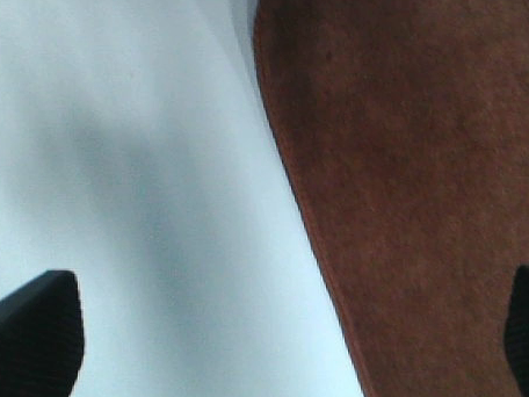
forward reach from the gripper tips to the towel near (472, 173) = 98 mm
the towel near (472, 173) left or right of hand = Right
